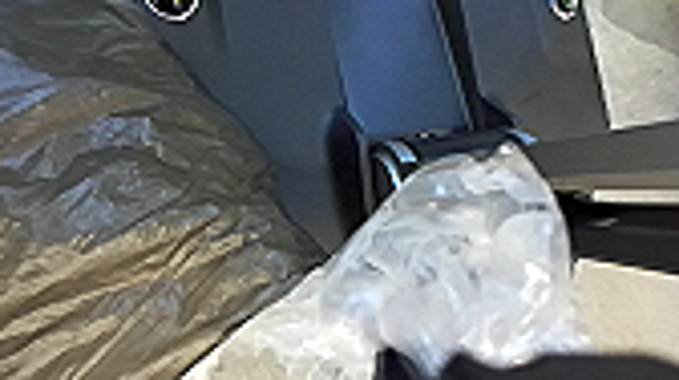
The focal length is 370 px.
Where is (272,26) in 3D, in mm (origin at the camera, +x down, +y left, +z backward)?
(-189, 76, -421)

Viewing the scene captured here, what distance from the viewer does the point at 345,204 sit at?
1.382 feet

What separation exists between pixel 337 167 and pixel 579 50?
43.9cm

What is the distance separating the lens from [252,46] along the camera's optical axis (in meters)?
0.414

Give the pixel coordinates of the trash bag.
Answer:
(458,268)

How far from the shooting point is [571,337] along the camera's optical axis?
147mm

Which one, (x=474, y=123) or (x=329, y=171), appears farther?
(x=474, y=123)

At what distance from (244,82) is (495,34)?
0.356 m

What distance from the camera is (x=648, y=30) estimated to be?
1.166m

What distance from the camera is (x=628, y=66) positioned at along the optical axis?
115.9cm

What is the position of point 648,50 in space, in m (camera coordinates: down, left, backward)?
(-0.453, -1.001, -1.188)

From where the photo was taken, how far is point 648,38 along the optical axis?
3.872 feet

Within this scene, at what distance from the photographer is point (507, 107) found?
0.517 m

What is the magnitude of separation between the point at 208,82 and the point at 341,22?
0.200m

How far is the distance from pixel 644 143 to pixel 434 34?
382 millimetres

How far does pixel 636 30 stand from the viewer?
1152 mm

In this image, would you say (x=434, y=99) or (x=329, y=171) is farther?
(x=434, y=99)
